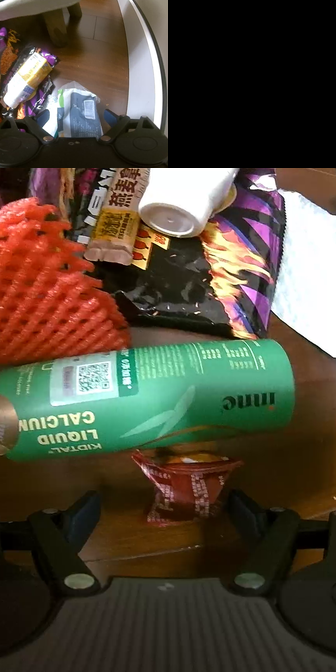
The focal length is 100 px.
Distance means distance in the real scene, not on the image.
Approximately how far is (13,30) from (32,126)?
239mm

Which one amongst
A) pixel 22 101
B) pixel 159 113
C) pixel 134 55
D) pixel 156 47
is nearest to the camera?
pixel 159 113

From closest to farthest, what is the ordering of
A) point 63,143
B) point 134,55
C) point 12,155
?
point 12,155 < point 63,143 < point 134,55

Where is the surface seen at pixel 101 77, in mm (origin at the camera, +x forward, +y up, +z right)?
(230, 16, 42)

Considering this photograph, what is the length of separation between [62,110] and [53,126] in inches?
2.57

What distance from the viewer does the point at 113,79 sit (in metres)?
0.230

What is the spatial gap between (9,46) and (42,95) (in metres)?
0.144

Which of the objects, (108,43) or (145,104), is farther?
(108,43)

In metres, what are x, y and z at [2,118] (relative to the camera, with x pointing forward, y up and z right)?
(0.171, -0.089, -0.211)

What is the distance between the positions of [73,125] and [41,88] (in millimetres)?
107

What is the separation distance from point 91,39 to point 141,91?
20.1cm

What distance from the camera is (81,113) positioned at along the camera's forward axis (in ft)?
0.501

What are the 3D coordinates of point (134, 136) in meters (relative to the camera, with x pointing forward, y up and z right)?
(0.053, -0.036, 0.036)

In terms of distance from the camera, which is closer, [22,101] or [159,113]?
[159,113]

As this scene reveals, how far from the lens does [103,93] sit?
0.716 ft

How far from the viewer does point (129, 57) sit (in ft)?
0.803

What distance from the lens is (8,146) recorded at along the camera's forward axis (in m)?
0.035

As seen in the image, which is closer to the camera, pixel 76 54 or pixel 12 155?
pixel 12 155

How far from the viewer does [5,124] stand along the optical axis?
61 mm

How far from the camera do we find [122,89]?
0.731ft

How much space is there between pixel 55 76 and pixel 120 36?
0.239 m

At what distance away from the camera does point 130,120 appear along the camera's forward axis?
0.268ft

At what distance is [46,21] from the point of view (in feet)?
0.591
